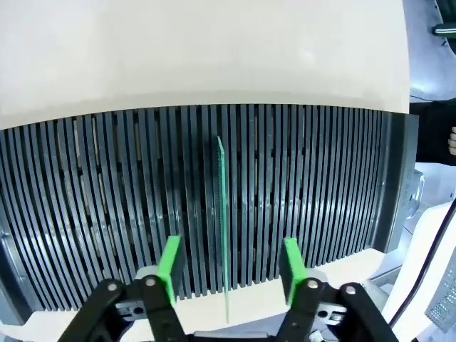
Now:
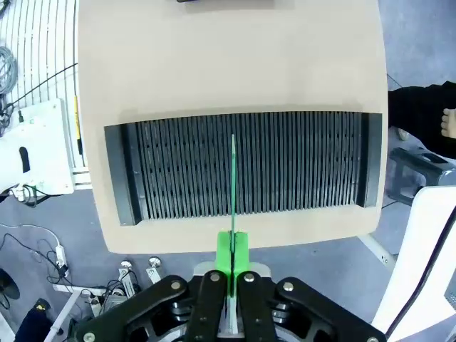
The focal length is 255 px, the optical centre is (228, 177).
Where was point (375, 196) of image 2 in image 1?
[400, 234]
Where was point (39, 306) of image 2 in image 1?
out of view
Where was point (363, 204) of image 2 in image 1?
[383, 248]
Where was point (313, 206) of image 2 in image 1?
[318, 262]
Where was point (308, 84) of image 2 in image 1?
[317, 59]
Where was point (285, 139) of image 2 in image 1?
[284, 156]
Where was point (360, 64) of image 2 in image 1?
[382, 41]
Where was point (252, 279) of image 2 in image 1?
on the gripper
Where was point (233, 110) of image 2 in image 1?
[182, 99]
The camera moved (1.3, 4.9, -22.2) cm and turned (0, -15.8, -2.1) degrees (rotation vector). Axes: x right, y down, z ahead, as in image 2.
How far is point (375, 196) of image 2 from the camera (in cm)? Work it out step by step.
In image 1: (400, 234)
Lens distortion: too large to triangulate
Estimated depth ≈ 43.0 cm
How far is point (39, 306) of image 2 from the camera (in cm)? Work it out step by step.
In image 1: out of view, so can't triangulate
Estimated depth ≈ 157.4 cm
